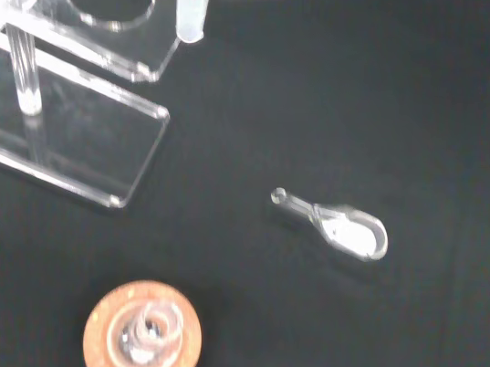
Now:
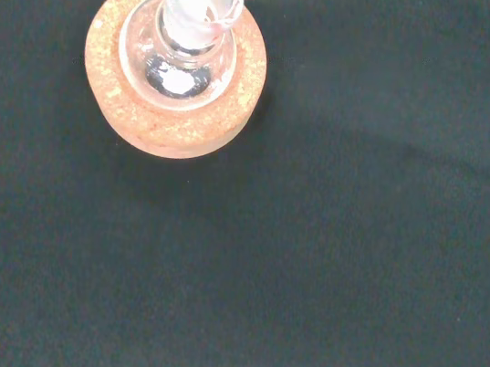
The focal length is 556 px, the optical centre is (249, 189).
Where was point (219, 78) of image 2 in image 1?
[168, 357]
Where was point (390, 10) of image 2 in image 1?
[286, 298]
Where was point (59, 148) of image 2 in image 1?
out of view
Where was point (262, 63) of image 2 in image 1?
[198, 343]
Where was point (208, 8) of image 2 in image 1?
[167, 337]
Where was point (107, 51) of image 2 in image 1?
[98, 336]
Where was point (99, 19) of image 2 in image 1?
[96, 313]
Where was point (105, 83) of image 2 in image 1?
[95, 357]
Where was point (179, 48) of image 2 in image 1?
[146, 345]
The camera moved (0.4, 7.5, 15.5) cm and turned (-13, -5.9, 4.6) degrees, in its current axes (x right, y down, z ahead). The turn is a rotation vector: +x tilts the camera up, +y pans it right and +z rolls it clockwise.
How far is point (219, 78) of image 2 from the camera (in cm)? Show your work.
In image 1: (168, 357)
Lens distortion: small
Without the rotation = (168, 357) rotated by (13, 5.9, -4.6) degrees = (236, 229)
Parallax in y = 229 - 78 = 151 px
Pixels from centre = 229 - 189 = 40 px
Depth = (focal length · move down - pixels from centre · move ahead) / parallax = (556 · 7.5 - 40 · 15.5) / 151 = (4170 - 620) / 151 = 3550 / 151 = 23.5 cm
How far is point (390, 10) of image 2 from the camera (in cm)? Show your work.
In image 1: (286, 298)
Lens distortion: small
Without the rotation = (286, 298) rotated by (13, 5.9, -4.6) degrees = (347, 165)
Parallax in y = 165 - 10 = 155 px
Pixels from centre = 165 - 189 = -24 px
Depth = (focal length · move down - pixels from centre · move ahead) / parallax = (556 · 7.5 - (-24) · 15.5) / 155 = (4170 - (-372)) / 155 = 4542 / 155 = 29.3 cm
